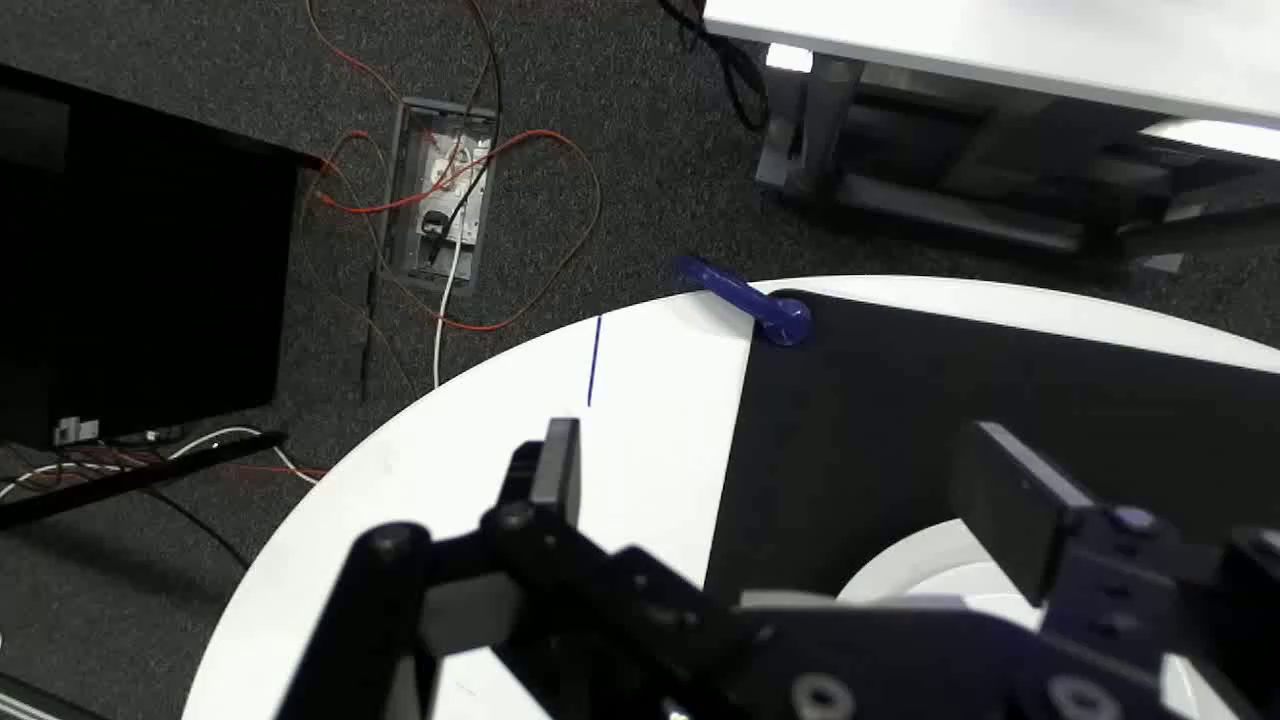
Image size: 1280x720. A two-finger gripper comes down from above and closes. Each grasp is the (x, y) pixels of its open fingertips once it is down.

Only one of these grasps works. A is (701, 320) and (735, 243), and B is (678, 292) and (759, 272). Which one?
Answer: A

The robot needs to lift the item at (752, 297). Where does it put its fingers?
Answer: [[734, 323], [756, 269]]

